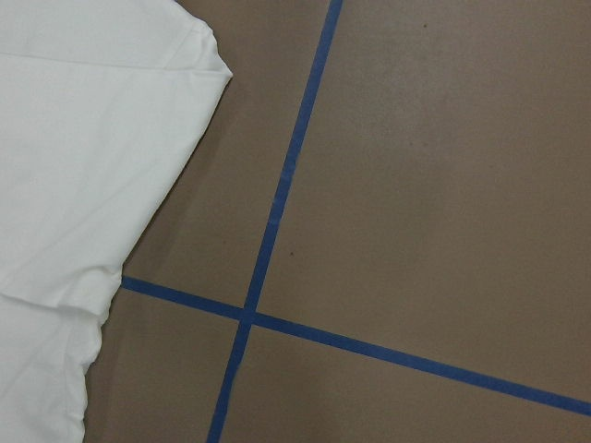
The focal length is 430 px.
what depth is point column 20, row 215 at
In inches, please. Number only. 13.5
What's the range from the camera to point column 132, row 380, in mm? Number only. 336
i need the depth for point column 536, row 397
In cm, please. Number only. 32.9
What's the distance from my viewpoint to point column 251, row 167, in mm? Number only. 345
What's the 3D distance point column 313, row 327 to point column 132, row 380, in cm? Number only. 14.9
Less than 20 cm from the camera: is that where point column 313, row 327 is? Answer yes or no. No.
